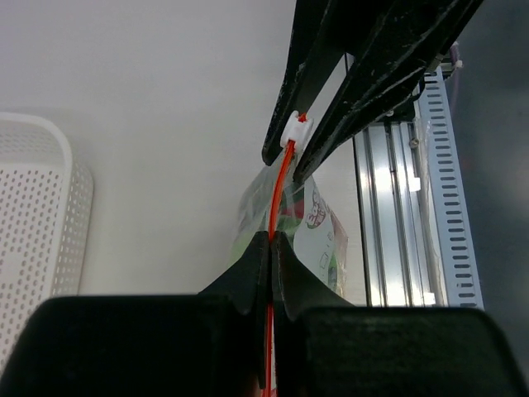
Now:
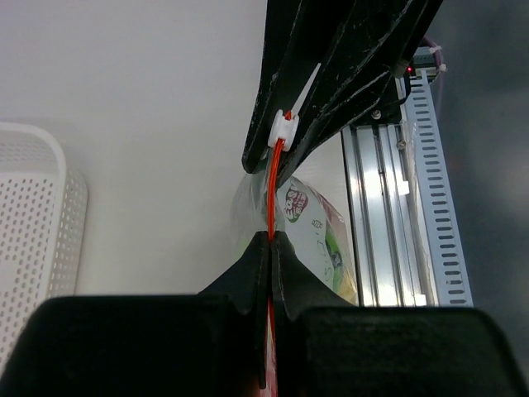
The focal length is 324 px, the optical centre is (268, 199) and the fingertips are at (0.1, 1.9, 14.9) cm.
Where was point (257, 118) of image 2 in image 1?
[280, 109]
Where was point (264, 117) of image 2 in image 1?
[287, 109]
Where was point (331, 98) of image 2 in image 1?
[364, 95]
